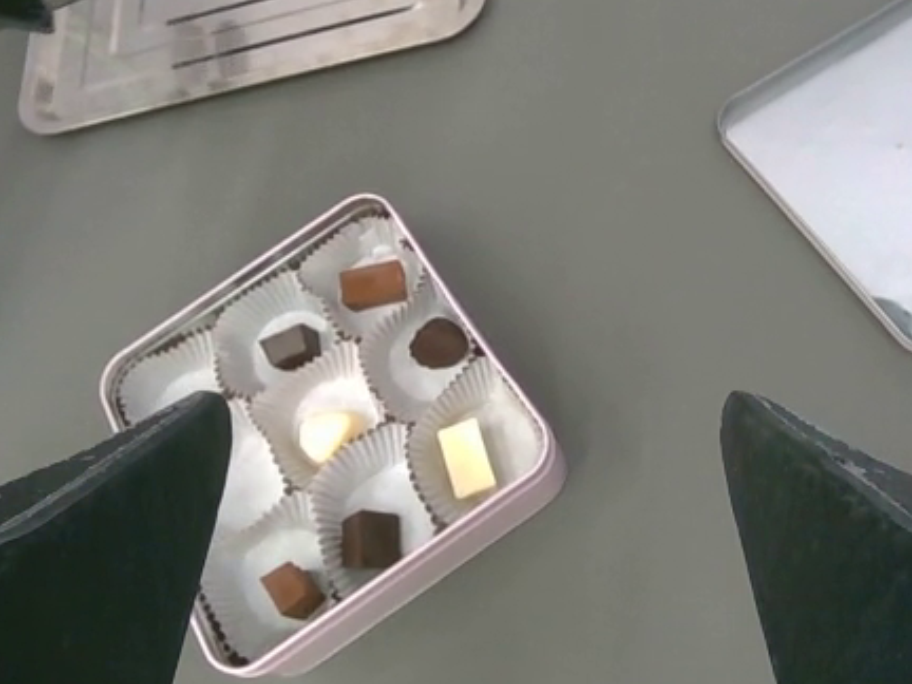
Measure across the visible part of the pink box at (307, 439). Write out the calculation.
True size ≈ 19.2 cm
Endpoints: (208, 293), (413, 595)
Size in pixels = sqrt((413 - 208)^2 + (595 - 293)^2) = 365 px
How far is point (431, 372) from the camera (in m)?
0.44
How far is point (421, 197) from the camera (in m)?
0.50
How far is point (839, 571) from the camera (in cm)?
10.0
